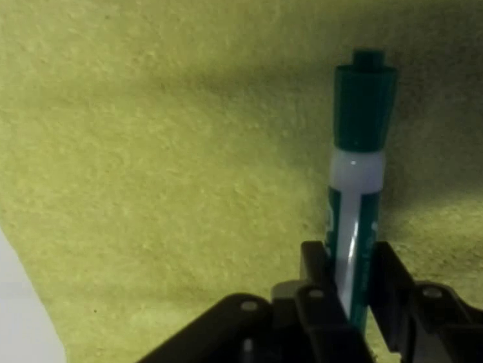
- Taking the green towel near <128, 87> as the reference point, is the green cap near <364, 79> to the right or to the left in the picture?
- Right.
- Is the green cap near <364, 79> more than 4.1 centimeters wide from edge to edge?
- No.
